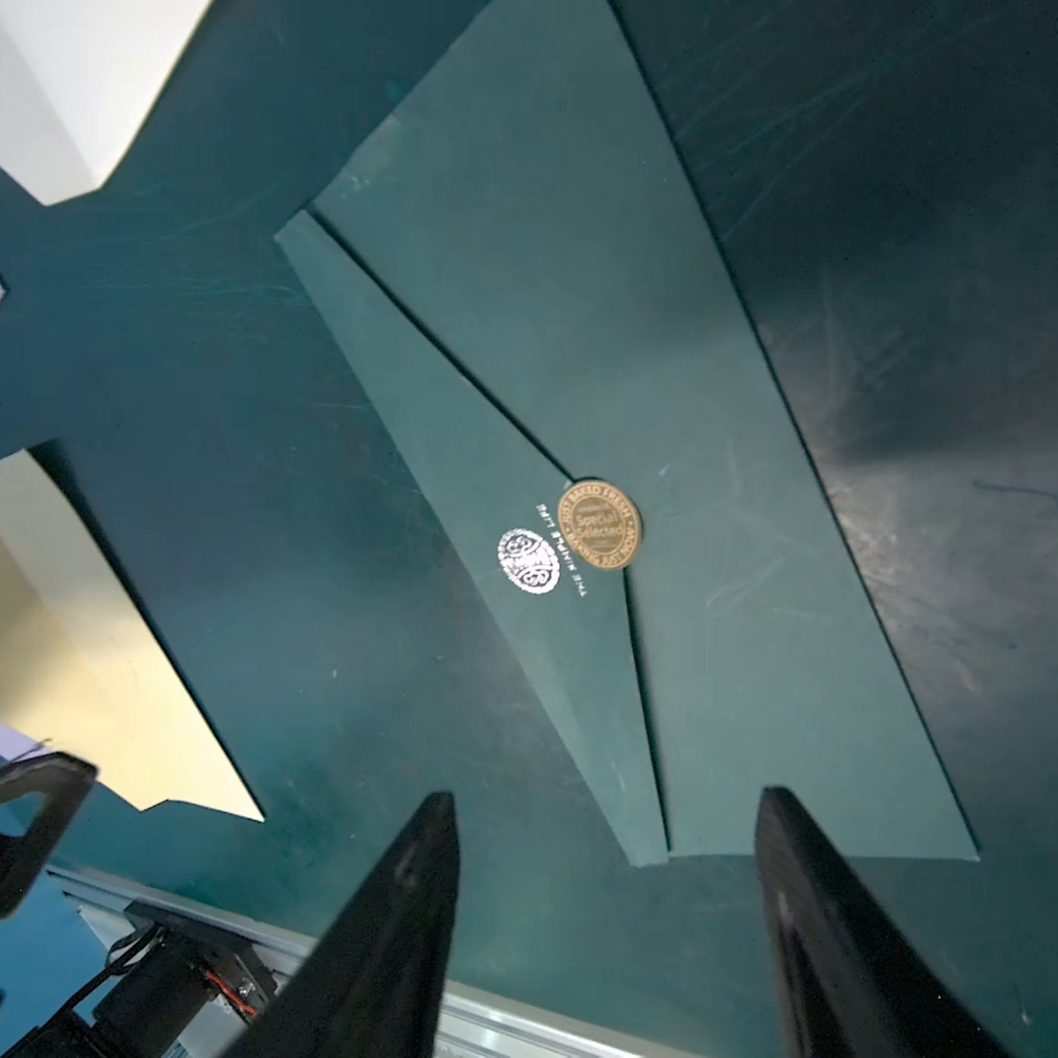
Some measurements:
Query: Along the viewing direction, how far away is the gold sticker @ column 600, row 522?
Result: About 6.4 inches
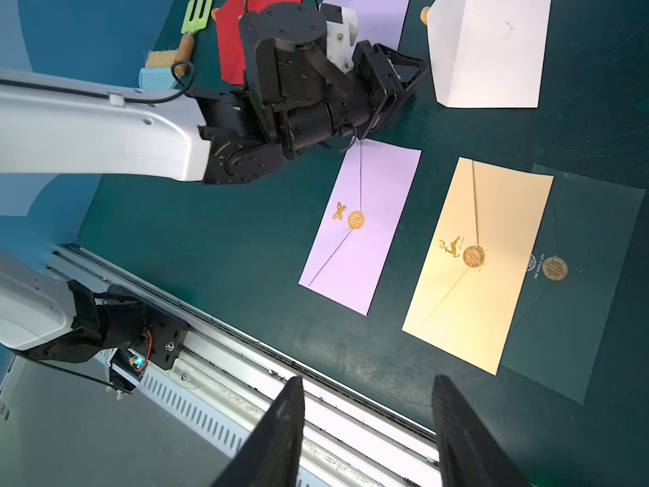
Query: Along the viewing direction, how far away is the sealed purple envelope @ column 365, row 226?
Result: About 15.5 inches
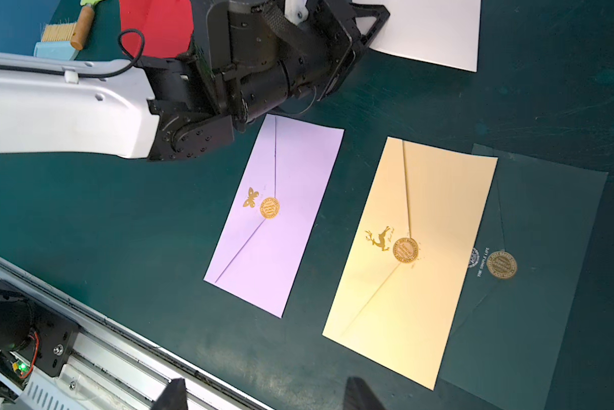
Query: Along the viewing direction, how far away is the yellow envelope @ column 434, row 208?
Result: About 14.1 inches
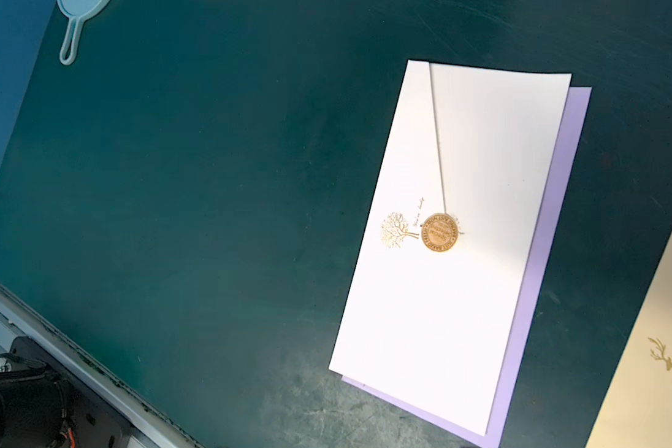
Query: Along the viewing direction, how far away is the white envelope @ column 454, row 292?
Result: About 11.0 inches
